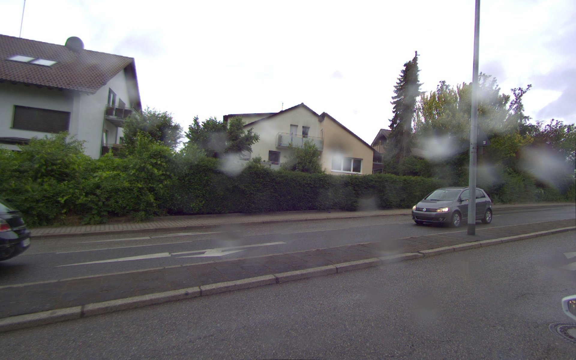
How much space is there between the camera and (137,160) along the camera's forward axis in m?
12.5

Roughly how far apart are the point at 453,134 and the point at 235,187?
67.3 feet

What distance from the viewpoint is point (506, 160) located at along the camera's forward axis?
33928 millimetres

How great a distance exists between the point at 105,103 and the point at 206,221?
1657 centimetres

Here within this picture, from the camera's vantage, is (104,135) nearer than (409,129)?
Yes

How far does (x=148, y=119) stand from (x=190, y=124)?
9693 mm

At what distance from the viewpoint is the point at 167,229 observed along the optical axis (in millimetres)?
11005

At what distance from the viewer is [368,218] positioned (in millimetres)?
14013

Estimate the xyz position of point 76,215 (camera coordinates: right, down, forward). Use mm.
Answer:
(-8166, 1236, 11317)

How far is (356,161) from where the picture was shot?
32.2 m

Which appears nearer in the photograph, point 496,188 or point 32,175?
point 32,175

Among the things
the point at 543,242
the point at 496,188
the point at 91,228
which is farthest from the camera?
the point at 496,188

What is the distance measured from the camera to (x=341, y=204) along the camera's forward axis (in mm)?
18148

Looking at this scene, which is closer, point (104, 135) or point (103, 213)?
point (103, 213)

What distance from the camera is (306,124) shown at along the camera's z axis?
3004cm

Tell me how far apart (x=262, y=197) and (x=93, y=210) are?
7.31 metres

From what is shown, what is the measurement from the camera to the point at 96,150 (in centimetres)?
2150

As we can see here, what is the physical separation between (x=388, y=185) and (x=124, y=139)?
1631 cm

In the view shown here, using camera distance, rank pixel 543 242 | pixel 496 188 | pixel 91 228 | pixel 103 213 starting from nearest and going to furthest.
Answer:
1. pixel 543 242
2. pixel 91 228
3. pixel 103 213
4. pixel 496 188

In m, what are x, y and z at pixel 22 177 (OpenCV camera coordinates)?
(-9.97, -0.18, 11.01)

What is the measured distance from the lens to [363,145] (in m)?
29.6

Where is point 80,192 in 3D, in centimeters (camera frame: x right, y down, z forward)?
(-783, 36, 1105)

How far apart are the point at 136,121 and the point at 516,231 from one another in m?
17.1
